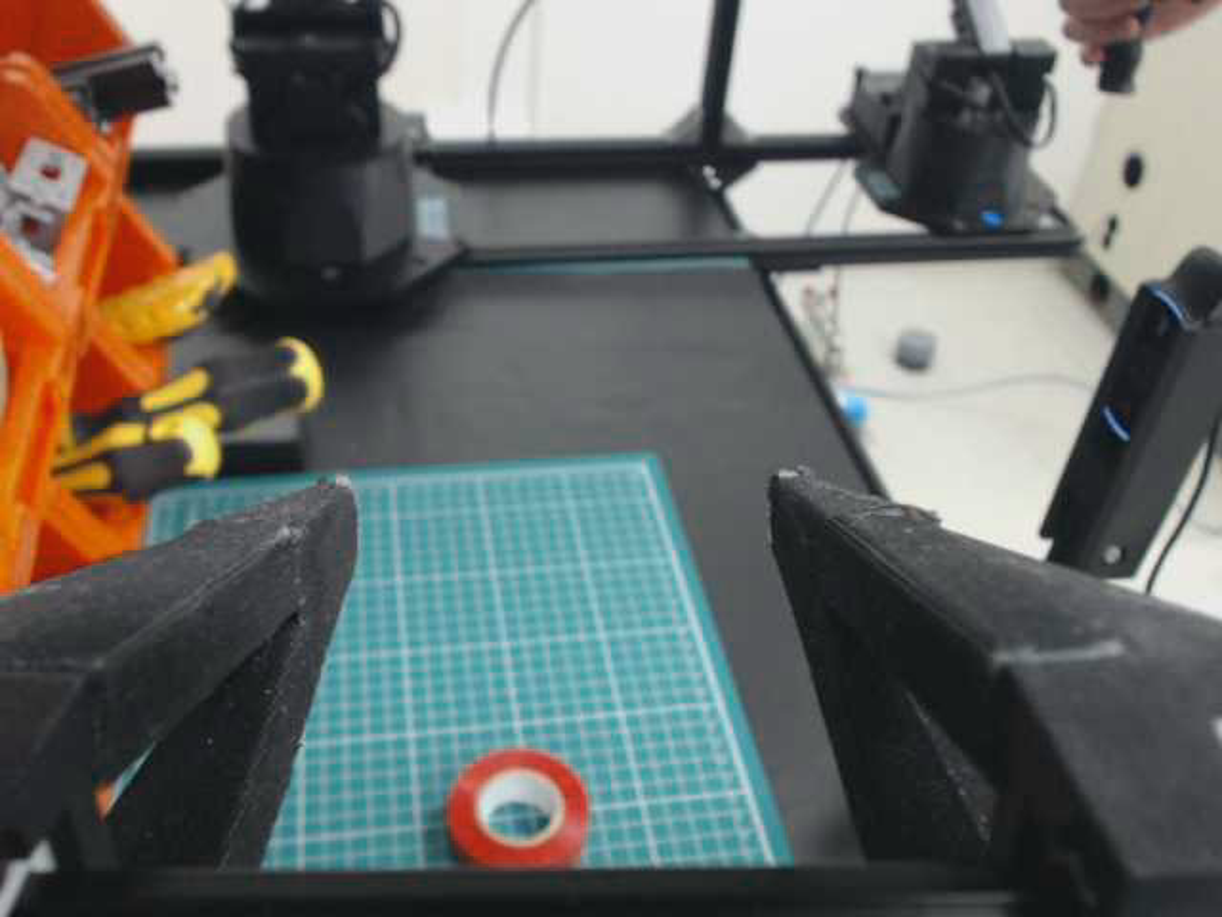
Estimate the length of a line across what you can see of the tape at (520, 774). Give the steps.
True span ≈ 6.0 cm
Edge pixels: (447, 809), (589, 809)
Span in pixels = 589 − 447 = 142 px
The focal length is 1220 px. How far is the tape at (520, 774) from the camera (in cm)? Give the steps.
Distance = focal length × true span ÷ span in pixels = 1220 × 6.0 ÷ 142 = 51.5 cm
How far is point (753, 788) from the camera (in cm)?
55.3
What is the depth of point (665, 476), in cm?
72.0
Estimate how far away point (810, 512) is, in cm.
14.4
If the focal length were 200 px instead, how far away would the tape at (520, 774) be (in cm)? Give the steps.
Distance = focal length × true span ÷ span in pixels = 200 × 6.0 ÷ 142 = 8.5 cm
